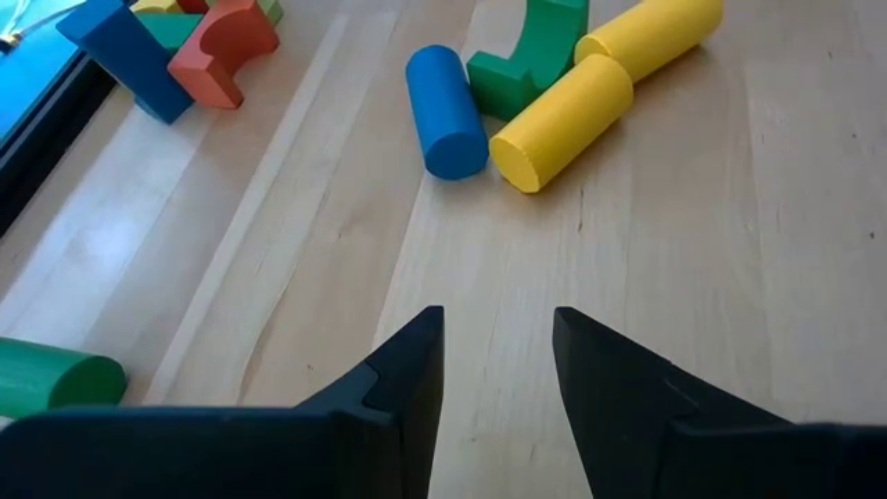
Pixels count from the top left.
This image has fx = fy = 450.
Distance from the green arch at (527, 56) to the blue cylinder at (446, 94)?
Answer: 46 millimetres
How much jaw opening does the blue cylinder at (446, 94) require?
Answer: 28 millimetres
